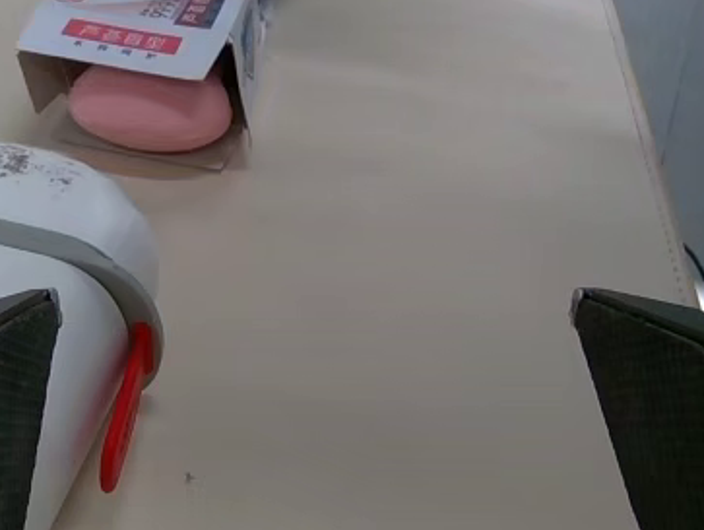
How far does the surface at (687, 298) lie from the point of view of this shot? Tell me briefly. About 21.3 cm from the camera.
Is the surface at (371, 98) set back farther from the camera than the surface at (101, 115)? (yes/no) Yes
Looking from the camera, how much further away is the surface at (582, 90) than the surface at (629, 195)? Tell me briefly. My estimate is 5.1 cm.
What's the depth of the surface at (229, 57) in this frame? Tell me briefly. Maybe 22.6 cm.
Let me know the depth of the surface at (528, 53). Tell me briefly. Roughly 31.8 cm.
Estimate the true distance between the surface at (687, 298) and the surface at (229, 57). Tell me briefly. Somewhere around 14.4 cm.
